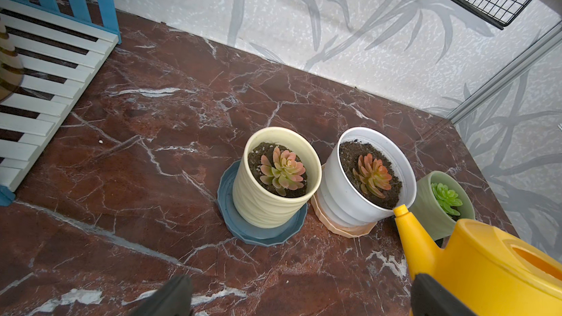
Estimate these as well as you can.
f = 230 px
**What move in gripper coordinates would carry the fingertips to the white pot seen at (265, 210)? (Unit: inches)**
Left by 1.6 inches; down by 3.5 inches; forward by 6.1 inches

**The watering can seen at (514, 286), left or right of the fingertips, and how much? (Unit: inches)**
Right by 6.4 inches

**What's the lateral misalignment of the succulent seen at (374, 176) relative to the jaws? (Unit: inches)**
Right by 4.2 inches

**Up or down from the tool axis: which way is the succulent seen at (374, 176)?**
Down

